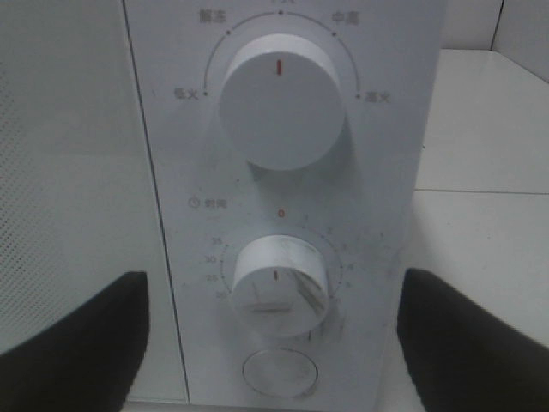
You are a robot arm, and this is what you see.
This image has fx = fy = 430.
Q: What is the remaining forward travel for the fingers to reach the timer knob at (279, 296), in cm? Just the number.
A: 3
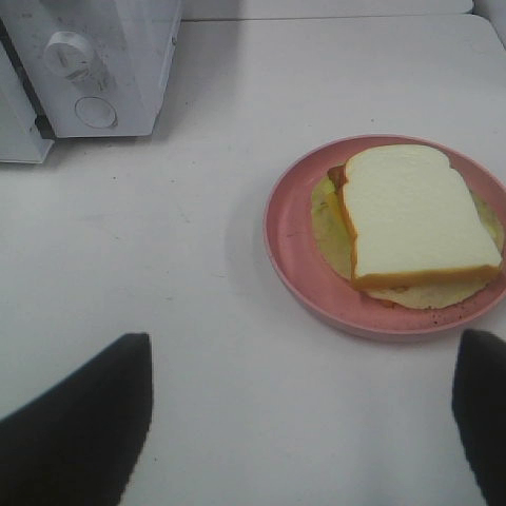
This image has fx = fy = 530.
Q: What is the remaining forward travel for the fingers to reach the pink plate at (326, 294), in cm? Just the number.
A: 26
